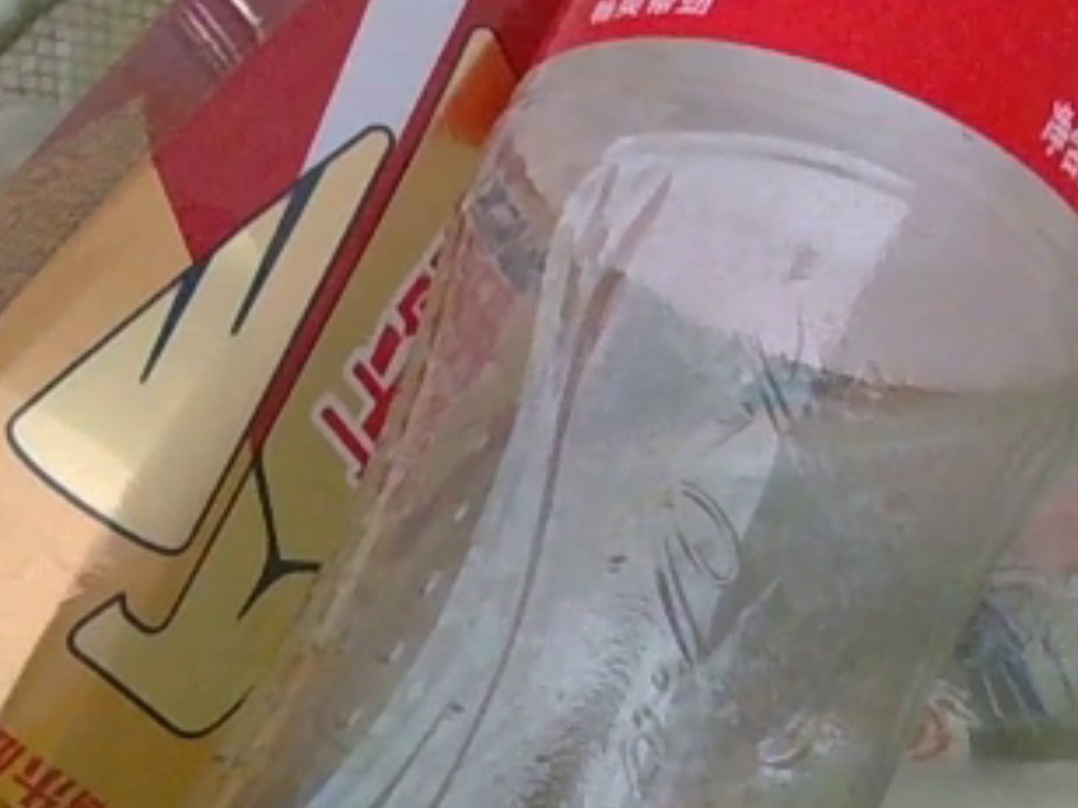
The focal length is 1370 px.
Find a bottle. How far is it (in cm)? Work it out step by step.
Pixel: (796, 239)
Edges: (442, 282), (1008, 533)
Apparent span = √((1008 - 442)² + (533 - 282)²) = 619 px
Physical span ≈ 5.3 cm
Distance from the camera = focal length × physical span / apparent span = 1370 × 5.3 / 619 = 11.7 cm
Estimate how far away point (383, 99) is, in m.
0.145
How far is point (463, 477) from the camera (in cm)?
11.3
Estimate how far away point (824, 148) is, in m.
0.109
